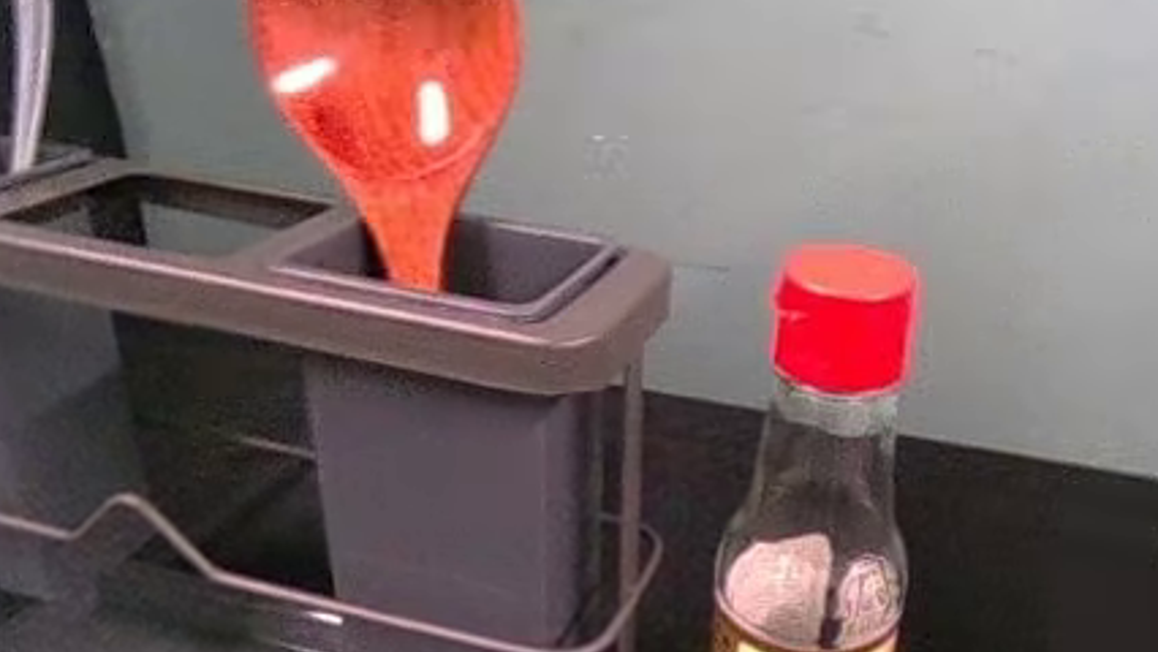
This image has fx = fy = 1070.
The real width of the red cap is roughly 2.7 cm.
